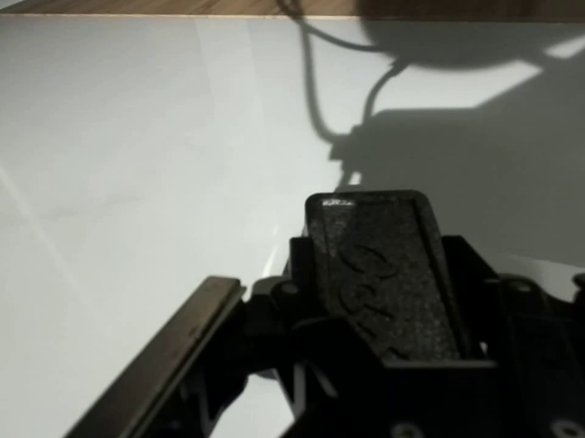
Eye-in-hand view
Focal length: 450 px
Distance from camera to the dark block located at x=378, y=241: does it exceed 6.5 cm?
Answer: Yes.
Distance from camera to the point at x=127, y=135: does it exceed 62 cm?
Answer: No.
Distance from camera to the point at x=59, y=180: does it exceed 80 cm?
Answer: No.
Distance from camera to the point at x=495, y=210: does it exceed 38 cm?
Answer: No.
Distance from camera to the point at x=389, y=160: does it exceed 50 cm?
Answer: No.
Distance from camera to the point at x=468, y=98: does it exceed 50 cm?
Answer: No.
